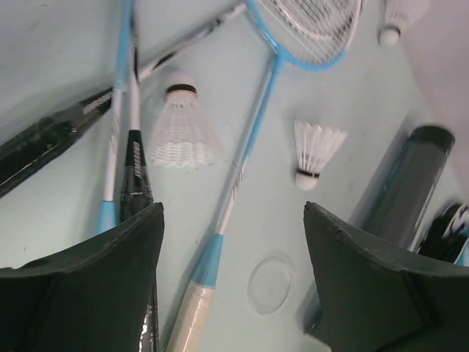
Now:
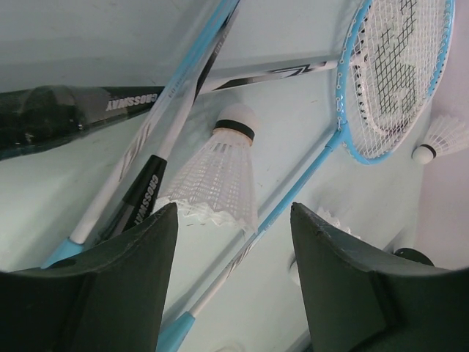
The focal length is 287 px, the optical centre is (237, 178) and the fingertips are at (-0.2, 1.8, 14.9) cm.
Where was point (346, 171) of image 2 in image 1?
[309, 83]
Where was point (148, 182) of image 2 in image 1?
[132, 148]
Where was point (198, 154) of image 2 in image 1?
[162, 117]
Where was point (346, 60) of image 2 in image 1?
out of view
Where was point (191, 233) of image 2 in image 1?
[191, 178]
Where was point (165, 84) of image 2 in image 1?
[113, 83]
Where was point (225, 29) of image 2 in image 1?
[134, 28]
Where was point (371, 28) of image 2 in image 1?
out of view
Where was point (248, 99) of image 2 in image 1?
[184, 65]
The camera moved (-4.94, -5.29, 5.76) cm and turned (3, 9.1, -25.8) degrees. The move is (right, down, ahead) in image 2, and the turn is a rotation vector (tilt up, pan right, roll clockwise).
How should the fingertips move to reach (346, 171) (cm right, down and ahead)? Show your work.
In image 1: (309, 83)
Lens distortion: small
Corrected for the turn = (309, 83) rotated by (-3, -9.1, 25.8) degrees = (292, 131)
Disparity in x = 292 - 346 = -54 px
Pixels from centre = 292 - 237 = 55 px
Depth = (focal length * move right - pixels from centre * move ahead) / disparity = (287 * (-4.94) - 55 * 5.76) / (-54) = (-1417.78 - 316.8) / (-54) = -1734.58 / (-54) = 32.1 cm
Right of the camera ≈ 12.4 cm
Down from the camera ≈ -0.8 cm
Offset = (right, down, depth) - fingertips = (12.4, -0.8, 32.1) - (-0.2, 1.8, 14.9) = (12.6, -2.6, 17.2) cm
Between the fingers? no
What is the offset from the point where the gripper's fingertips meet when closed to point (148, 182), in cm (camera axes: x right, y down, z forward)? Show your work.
In image 1: (132, 148)
Lens distortion: small
Corrected for the turn = (132, 148) rotated by (-3, -9.1, 25.8) degrees = (102, 105)
Disparity in y = 105 - 182 = -77 px
Pixels from centre = 105 - 178 = -73 px
Depth = (focal length * move down - pixels from centre * move ahead) / disparity = (287 * (-5.29) - (-73) * 5.76) / (-77) = (-1518.23 - (-420.48)) / (-77) = -1097.75 / (-77) = 14.3 cm
Right of the camera = (x - centre x) * depth / focal length = (148 - 237) * 14.3 / 287 = -4.4 cm
Down from the camera = (y - centre y) * depth / focal length = (182 - 178) * 14.3 / 287 = 0.2 cm
Offset = (right, down, depth) - fingertips = (-4.4, 0.2, 14.3) - (-0.2, 1.8, 14.9) = (-4.2, -1.6, -0.6) cm
Between the fingers? maybe
